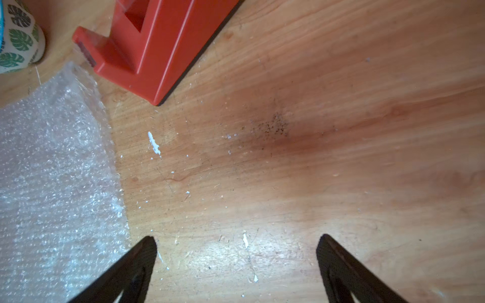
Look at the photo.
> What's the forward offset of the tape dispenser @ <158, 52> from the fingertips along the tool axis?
4 in
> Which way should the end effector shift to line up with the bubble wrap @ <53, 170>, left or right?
left
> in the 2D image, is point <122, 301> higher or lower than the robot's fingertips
lower
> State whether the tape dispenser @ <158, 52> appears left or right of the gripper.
left
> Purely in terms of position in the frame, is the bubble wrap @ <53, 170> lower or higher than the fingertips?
higher
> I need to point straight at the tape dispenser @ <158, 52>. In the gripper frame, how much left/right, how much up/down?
left: 3 in / up: 4 in
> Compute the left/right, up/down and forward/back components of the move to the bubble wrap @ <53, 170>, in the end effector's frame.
left: 10 in / down: 2 in / forward: 5 in
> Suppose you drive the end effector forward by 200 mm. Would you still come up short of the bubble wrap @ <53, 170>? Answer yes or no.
no
